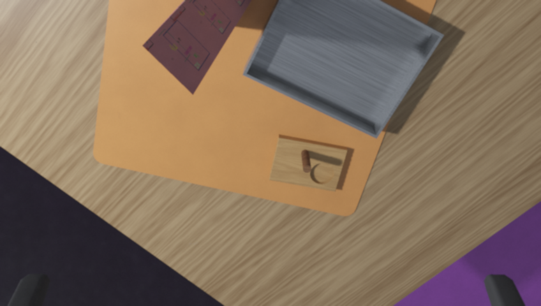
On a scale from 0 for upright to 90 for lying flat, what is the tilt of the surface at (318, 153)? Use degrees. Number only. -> 90
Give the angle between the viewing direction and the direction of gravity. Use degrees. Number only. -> 26
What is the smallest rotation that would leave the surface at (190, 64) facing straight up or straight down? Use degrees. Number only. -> 77
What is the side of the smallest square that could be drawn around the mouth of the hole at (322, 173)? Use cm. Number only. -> 2.8
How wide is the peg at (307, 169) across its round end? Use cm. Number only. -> 0.9
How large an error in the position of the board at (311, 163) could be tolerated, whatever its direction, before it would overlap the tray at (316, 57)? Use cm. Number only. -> 3.2
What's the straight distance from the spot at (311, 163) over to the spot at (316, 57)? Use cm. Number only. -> 12.1
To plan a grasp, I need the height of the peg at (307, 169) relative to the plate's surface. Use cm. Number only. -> 3.8
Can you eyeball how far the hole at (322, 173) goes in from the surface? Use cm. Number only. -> 0.5
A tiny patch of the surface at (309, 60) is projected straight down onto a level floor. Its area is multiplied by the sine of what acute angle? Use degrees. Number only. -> 90
